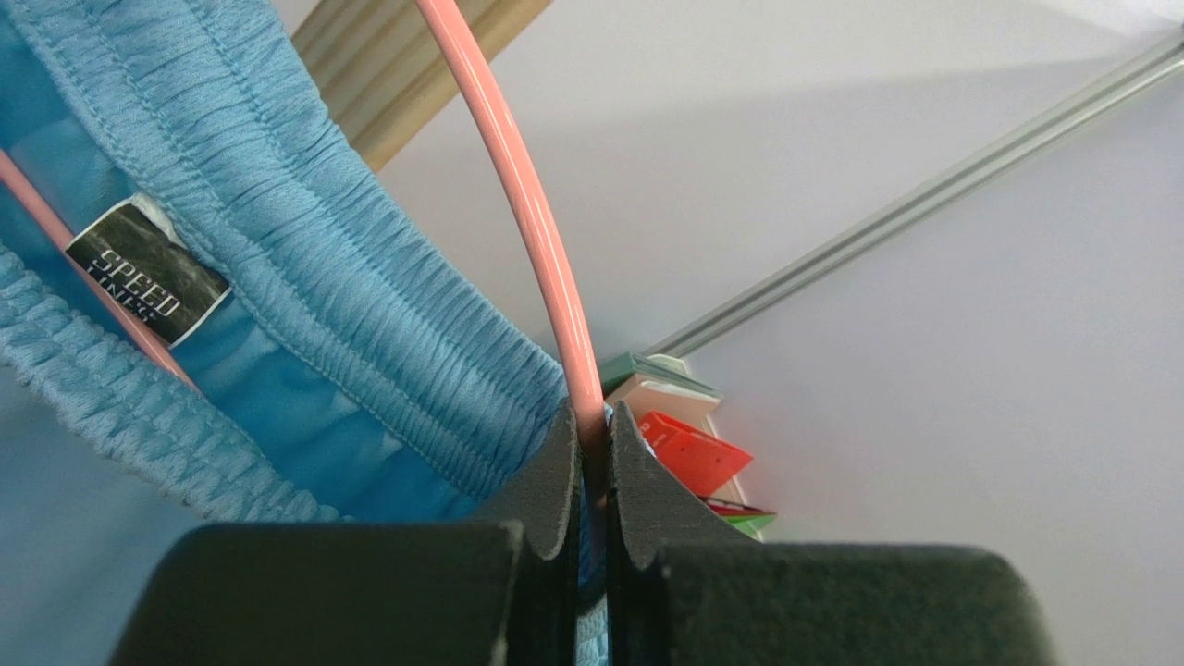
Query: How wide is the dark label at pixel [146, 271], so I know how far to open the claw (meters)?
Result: 0.02
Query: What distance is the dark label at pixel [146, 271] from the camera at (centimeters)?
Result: 14
